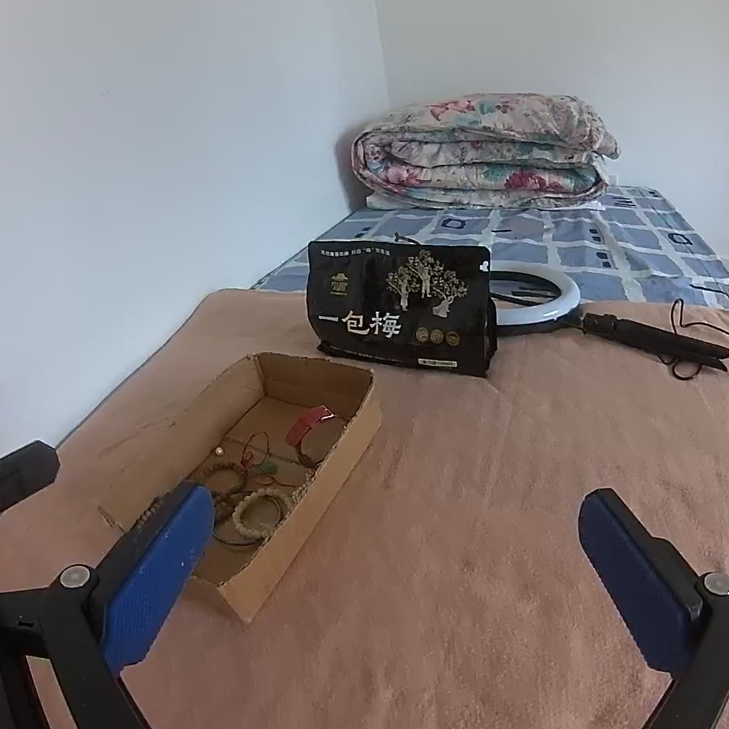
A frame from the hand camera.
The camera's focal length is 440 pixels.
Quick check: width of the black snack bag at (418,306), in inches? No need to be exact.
Close to 6 in.
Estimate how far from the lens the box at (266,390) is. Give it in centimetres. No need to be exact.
Close to 51 cm.
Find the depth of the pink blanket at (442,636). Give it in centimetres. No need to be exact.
It's 26 cm away.
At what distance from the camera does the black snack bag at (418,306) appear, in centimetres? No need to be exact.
Roughly 52 cm.
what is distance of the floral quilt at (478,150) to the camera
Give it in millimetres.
I'd estimate 1106 mm.
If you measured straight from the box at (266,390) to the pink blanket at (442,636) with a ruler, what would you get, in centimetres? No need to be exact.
Looks like 35 cm.
